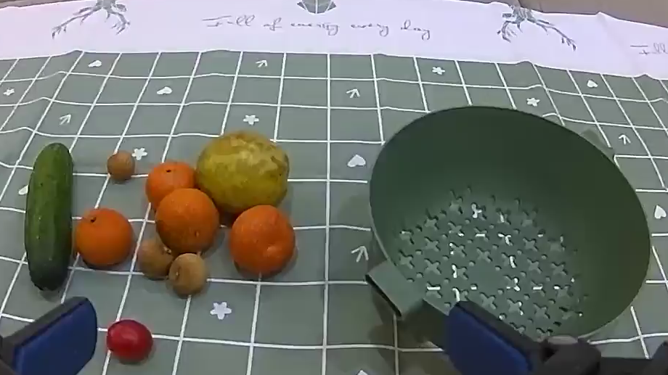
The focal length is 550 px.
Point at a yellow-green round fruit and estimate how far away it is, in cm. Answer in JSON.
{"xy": [242, 170], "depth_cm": 38.6}
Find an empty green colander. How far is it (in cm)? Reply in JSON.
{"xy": [507, 220], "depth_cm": 39.8}
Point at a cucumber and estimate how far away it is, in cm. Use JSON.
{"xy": [50, 214], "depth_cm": 38.7}
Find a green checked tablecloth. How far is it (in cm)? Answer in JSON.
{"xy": [282, 361], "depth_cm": 33.6}
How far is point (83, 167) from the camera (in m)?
0.47
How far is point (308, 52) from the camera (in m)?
0.59
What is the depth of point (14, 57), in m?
0.62
